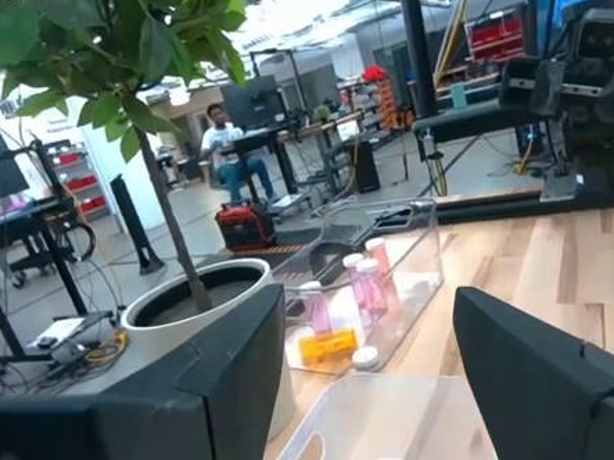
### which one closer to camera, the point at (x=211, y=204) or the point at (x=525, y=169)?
The point at (x=525, y=169).

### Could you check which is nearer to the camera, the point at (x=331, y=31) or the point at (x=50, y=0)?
The point at (x=50, y=0).

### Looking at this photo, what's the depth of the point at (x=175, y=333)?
~34.6 centimeters.

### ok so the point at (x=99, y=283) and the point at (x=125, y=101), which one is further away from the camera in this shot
The point at (x=99, y=283).

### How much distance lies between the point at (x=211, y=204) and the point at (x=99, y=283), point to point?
~145.7 centimeters.

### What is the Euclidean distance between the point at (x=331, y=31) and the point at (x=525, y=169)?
~420.2 centimeters.

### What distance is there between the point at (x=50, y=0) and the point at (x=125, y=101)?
~7.9 centimeters.

